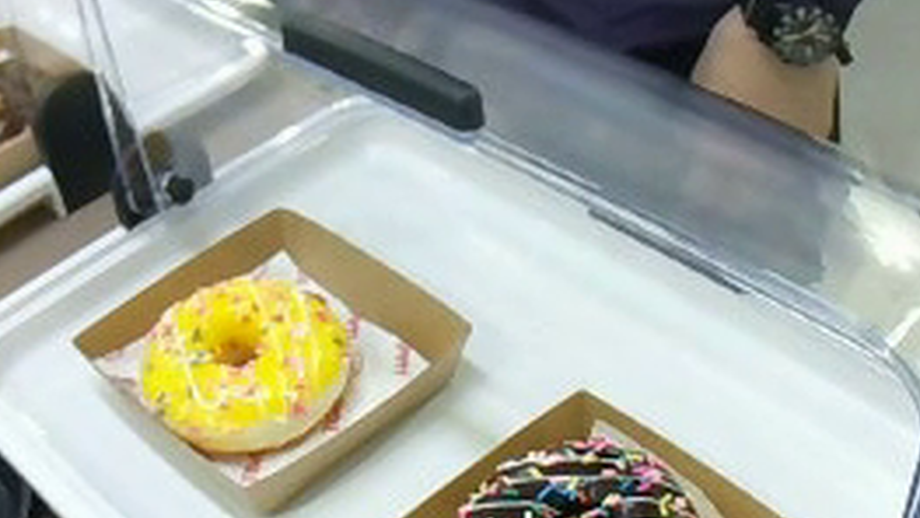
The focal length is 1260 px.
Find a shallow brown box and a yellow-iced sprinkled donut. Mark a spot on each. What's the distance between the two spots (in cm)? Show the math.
Shallow brown box: at (390, 299), depth ≈ 58.9 cm
Yellow-iced sprinkled donut: at (250, 358), depth ≈ 56.7 cm
Difference across the image ≈ 6.9 cm
Depth difference = 58.9 − 56.7 = 2.2 cm
Distance = √(difference across the image² + depth difference²) = √(6.9² + 2.2²) = 7.2 cm
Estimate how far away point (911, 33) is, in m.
2.438
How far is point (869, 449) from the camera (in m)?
0.521
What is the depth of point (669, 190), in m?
0.363
